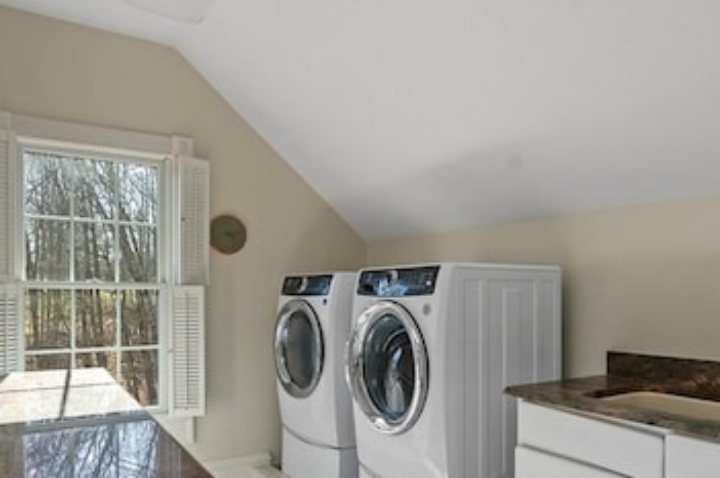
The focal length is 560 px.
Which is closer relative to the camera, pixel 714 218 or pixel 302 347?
pixel 714 218

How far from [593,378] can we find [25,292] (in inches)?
112

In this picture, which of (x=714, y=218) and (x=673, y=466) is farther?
(x=714, y=218)

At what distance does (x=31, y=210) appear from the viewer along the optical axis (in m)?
3.03

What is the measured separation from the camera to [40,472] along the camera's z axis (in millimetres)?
934

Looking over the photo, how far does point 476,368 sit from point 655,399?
68 centimetres

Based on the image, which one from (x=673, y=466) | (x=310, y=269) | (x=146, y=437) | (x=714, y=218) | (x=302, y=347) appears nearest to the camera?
(x=146, y=437)

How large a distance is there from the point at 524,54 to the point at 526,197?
33.4 inches

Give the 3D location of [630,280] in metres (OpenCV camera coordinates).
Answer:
(1.16, 0.18, 2.39)

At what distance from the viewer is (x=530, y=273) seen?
7.94 feet

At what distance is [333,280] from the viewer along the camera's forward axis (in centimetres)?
285

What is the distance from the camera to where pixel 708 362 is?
205cm

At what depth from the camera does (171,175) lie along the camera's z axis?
3.32m

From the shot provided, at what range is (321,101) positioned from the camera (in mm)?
2986

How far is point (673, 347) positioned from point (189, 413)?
2512mm

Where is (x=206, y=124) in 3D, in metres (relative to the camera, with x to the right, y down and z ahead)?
(-0.94, -0.68, 3.49)

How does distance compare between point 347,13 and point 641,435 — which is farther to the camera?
point 347,13

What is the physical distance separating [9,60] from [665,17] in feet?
9.85

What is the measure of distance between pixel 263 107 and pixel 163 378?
1694mm

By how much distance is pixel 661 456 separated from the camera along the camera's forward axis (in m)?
1.50

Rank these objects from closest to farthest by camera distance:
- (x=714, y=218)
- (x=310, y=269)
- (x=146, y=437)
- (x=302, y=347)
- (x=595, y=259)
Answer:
(x=146, y=437)
(x=714, y=218)
(x=595, y=259)
(x=302, y=347)
(x=310, y=269)

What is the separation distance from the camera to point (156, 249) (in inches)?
130

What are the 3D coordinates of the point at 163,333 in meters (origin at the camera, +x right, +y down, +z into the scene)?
(-1.15, 0.56, 3.23)
